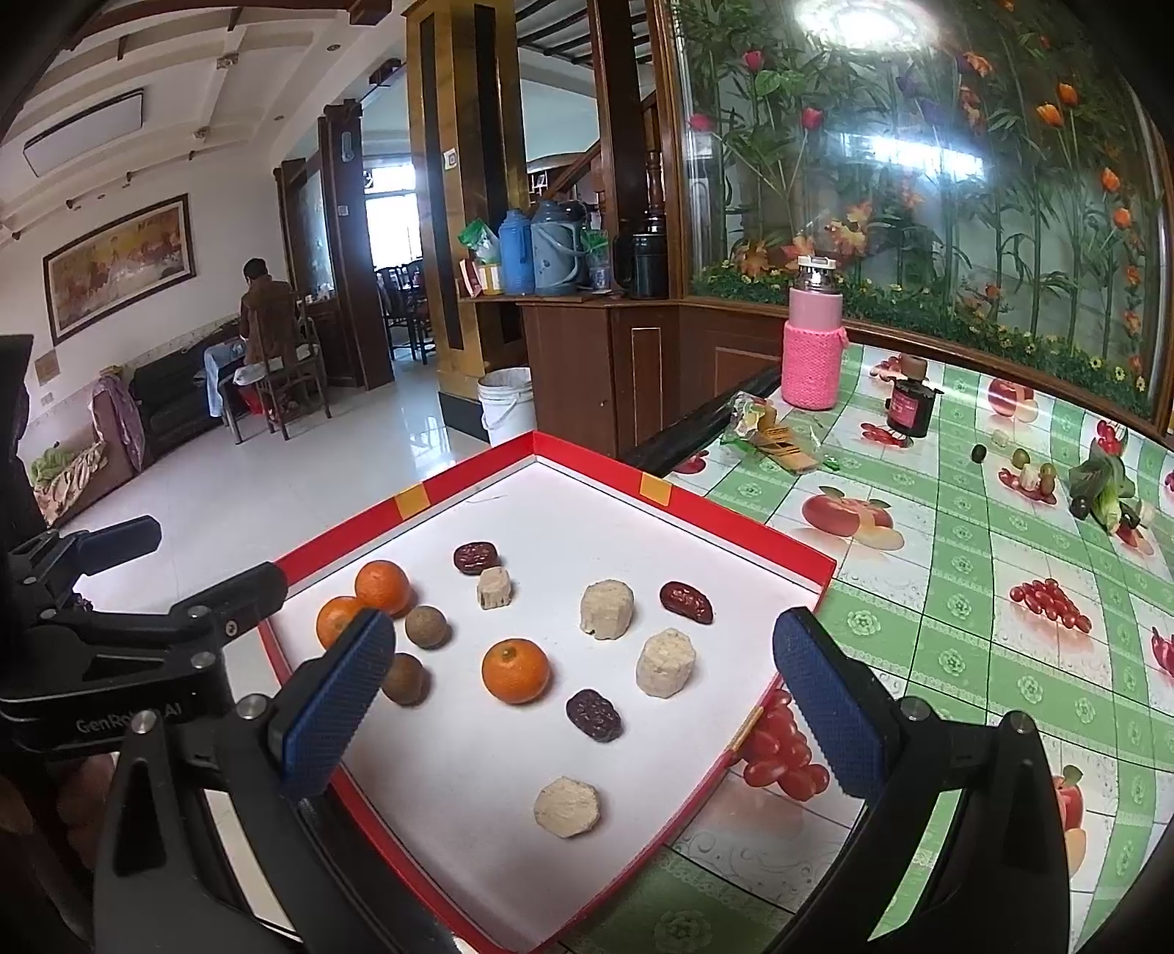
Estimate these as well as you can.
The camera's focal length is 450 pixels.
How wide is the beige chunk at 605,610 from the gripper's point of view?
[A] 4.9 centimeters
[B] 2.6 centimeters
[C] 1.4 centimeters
B
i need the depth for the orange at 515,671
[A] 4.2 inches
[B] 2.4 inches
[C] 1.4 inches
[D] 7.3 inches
D
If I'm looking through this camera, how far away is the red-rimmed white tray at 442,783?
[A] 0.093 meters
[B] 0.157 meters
B
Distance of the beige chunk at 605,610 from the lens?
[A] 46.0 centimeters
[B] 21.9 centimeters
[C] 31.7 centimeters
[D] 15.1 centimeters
B
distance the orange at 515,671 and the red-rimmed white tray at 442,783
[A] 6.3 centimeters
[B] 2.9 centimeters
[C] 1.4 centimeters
A
